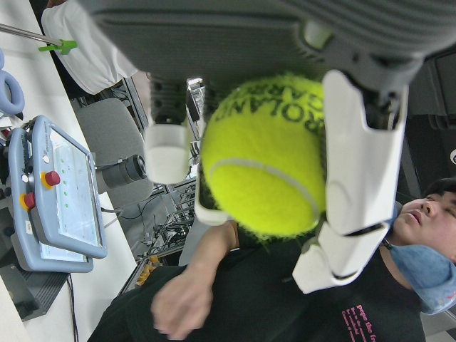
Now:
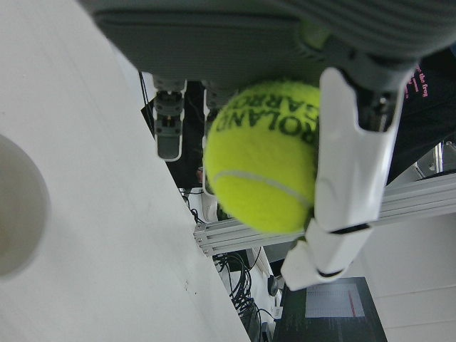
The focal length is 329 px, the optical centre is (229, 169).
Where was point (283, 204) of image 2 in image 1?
moved
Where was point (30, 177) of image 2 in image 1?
out of view
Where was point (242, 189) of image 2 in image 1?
moved
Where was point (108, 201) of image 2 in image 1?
out of view
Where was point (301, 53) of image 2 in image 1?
on the gripper
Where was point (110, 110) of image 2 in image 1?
out of view
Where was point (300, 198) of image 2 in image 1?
moved
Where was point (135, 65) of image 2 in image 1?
on the gripper
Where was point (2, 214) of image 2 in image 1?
out of view
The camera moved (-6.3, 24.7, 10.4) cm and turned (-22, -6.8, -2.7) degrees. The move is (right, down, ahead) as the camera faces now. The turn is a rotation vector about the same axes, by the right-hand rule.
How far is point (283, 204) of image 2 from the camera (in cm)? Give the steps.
Match in image 1: it moved, so can't triangulate
Estimated depth: about 10.3 cm
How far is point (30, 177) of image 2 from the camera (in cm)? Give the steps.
Match in image 1: out of view, so can't triangulate
Estimated depth: about 23.4 cm
